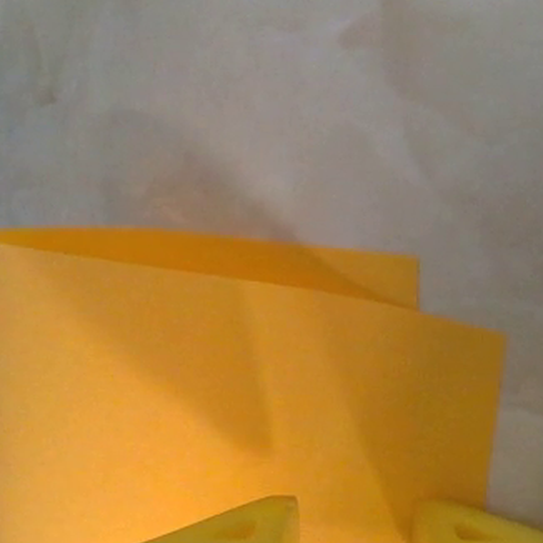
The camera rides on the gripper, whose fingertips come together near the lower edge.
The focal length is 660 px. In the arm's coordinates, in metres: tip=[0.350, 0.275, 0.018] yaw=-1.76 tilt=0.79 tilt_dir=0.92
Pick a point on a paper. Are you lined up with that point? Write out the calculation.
Paper: pixel (174, 378)
Where the gripper would land if it went straight down: (360, 527)
Error right in the image: about -0.035 m
Error up in the image: about 0.017 m
Image right, in the arm's axes = (cos(yaw), sin(yaw)) = (cos(-1.76), sin(-1.76)) = (-0.188, -0.982)
Image up, in the arm's axes = (-sin(yaw), cos(yaw)) = (0.982, -0.188)
Move = error right * image right + error up * image up = -0.035 * (-0.188, -0.982) + 0.017 * (0.982, -0.188) = (0.023, 0.031) m
New position = tip + move = (0.350, 0.275) + (0.023, 0.031) = (0.373, 0.306) m
Distance to move = sqrt(0.023^2 + 0.031^2) = 0.039 m
Lined up (within 0.02 m)? 0.039 >= 0.02, so no
